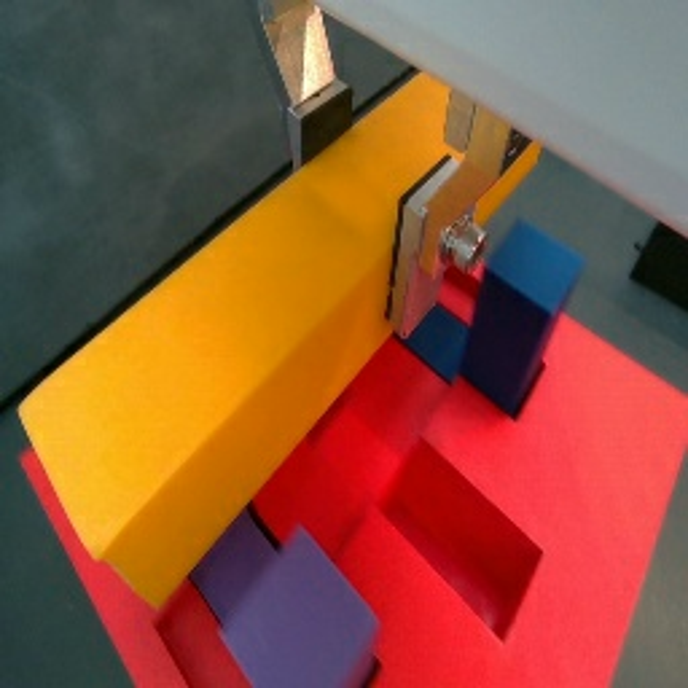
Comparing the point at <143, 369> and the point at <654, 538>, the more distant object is the point at <654, 538>.
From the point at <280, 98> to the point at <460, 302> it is 0.16 meters.
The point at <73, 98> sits 0.29 meters from the camera.
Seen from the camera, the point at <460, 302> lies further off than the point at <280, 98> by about 0.12 meters.
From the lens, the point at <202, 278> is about 0.11 meters away.
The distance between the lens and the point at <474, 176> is 0.10 meters.
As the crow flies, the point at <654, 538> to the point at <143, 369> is 0.20 meters.
